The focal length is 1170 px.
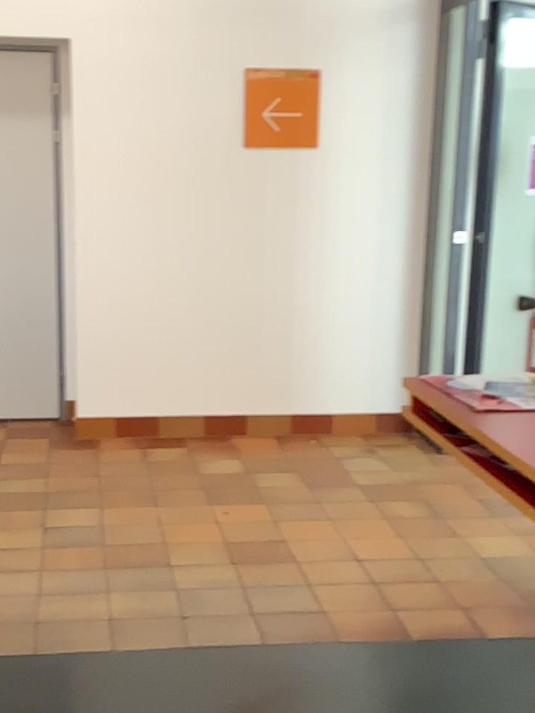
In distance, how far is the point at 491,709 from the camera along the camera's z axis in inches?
132

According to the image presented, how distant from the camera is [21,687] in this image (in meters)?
3.41

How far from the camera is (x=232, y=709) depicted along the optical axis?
3312 mm

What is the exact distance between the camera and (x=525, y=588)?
4360mm

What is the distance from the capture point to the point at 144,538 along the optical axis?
472 centimetres
